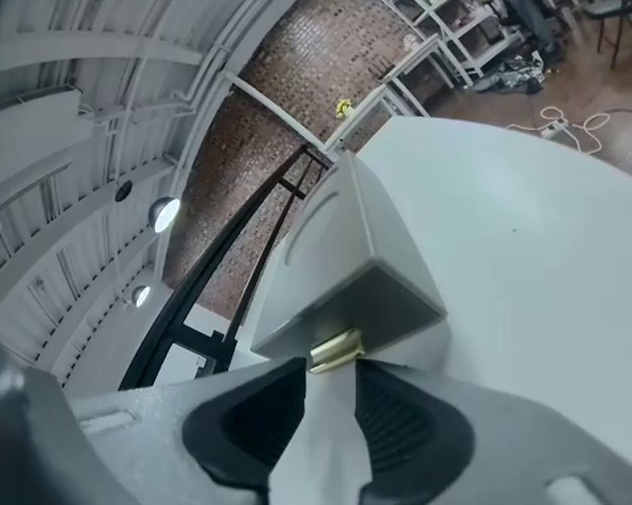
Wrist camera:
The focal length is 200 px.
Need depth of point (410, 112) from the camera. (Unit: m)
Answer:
Roughly 2.19 meters
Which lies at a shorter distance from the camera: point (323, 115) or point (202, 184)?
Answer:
Point (323, 115)
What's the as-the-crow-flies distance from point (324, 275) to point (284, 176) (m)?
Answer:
Roughly 2.94 meters
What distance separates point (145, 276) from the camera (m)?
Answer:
Roughly 4.02 meters
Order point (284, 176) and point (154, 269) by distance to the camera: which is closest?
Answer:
Point (284, 176)
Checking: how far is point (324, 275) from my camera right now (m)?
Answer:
Roughly 0.11 meters
